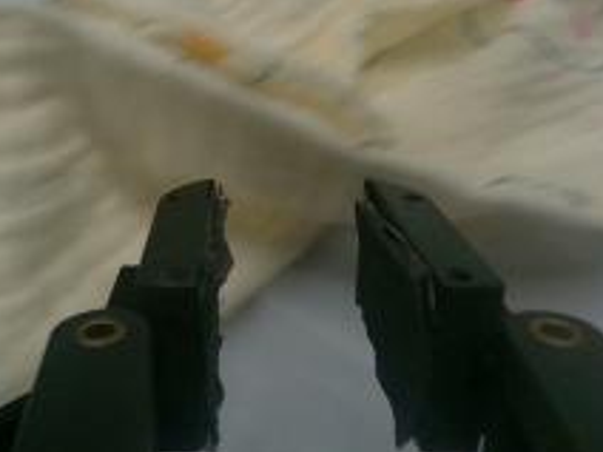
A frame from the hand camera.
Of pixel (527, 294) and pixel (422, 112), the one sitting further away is pixel (422, 112).
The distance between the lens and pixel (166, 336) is 75mm.
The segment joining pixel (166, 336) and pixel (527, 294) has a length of 97mm.
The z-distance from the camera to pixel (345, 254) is 167mm.
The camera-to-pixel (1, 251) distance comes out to 139mm.
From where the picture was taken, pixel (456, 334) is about 76mm away.
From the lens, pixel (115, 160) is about 160mm away.
